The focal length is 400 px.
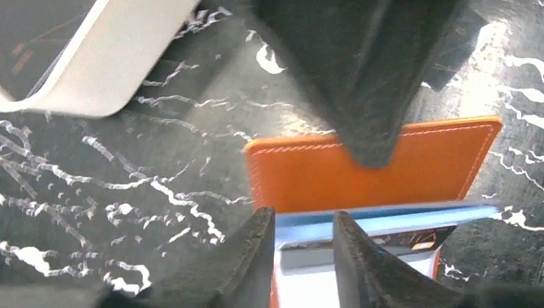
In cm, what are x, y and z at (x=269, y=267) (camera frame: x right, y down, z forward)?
(-0.1, 3.5, 12.1)

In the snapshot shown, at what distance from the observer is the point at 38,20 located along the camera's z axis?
0.228 meters

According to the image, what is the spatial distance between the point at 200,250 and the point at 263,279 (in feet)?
0.607

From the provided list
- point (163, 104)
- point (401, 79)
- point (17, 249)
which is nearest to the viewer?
point (401, 79)

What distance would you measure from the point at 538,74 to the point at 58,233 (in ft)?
1.151

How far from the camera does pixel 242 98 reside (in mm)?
279

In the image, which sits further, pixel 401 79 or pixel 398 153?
pixel 398 153

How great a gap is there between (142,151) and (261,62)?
0.348ft

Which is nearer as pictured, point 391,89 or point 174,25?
point 391,89

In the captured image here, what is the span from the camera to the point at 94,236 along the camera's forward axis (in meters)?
0.301

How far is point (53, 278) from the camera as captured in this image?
0.308 meters

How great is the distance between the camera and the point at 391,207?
0.532 feet

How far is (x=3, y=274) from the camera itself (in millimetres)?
317

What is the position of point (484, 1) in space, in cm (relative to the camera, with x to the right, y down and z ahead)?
(13.6, -9.8, 24.6)

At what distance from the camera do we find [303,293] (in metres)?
0.223

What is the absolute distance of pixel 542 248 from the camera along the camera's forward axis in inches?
9.26

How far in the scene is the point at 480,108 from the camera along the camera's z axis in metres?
0.245

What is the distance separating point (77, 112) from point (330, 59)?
196mm

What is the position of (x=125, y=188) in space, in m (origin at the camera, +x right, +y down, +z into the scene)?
(-0.105, 0.025, 0.296)

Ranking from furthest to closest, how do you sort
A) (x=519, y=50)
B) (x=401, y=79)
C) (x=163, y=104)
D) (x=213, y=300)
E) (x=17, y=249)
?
(x=17, y=249), (x=163, y=104), (x=519, y=50), (x=401, y=79), (x=213, y=300)

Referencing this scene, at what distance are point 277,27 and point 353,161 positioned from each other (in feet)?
0.214

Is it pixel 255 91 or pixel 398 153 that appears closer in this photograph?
pixel 398 153

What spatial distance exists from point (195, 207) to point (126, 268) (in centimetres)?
7.0
